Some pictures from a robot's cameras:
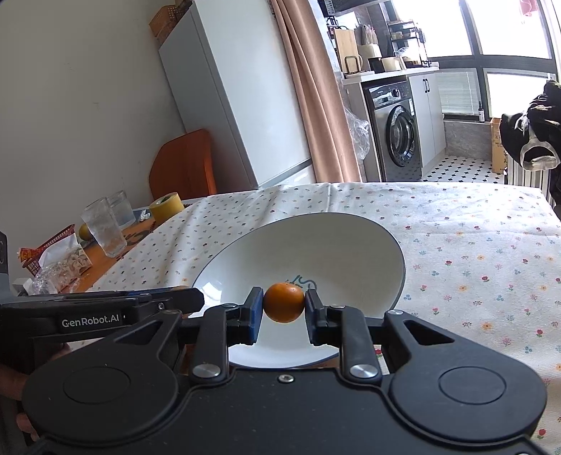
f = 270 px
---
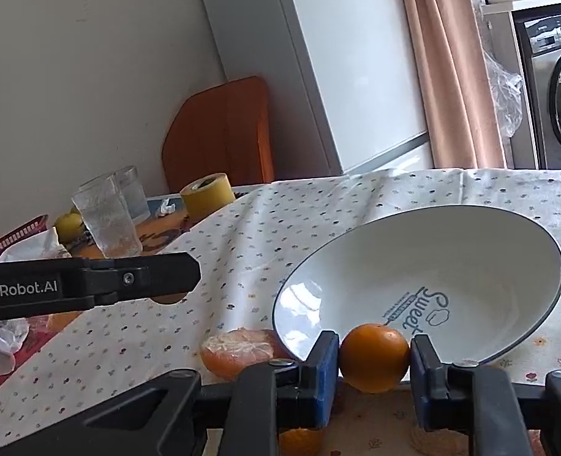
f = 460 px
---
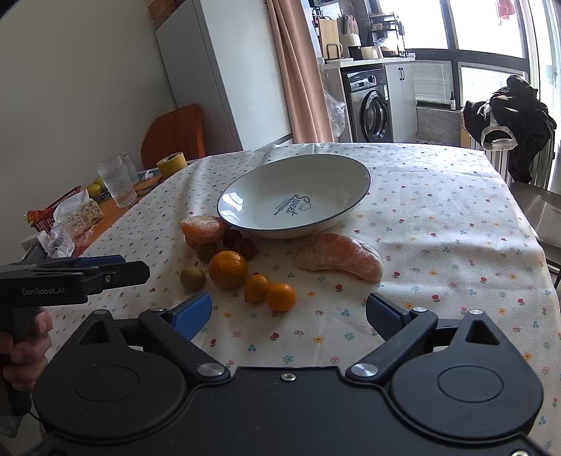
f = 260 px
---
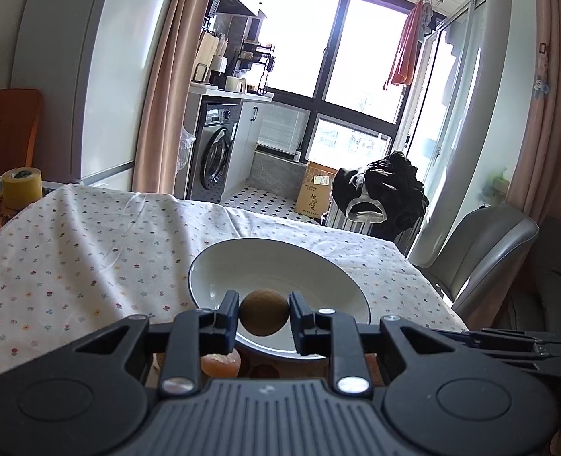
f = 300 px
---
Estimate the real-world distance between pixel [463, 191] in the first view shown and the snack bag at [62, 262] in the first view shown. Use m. roughly 0.801 m
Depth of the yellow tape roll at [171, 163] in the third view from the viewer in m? roughly 0.634 m
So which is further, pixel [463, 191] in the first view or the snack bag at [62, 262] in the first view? the snack bag at [62, 262] in the first view
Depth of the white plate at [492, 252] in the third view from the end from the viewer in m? roughly 0.327 m
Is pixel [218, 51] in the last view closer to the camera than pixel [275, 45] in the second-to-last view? no
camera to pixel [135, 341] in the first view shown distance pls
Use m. roughly 0.071 m
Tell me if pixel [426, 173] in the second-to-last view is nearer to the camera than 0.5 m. yes
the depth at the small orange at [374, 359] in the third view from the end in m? roughly 0.127 m
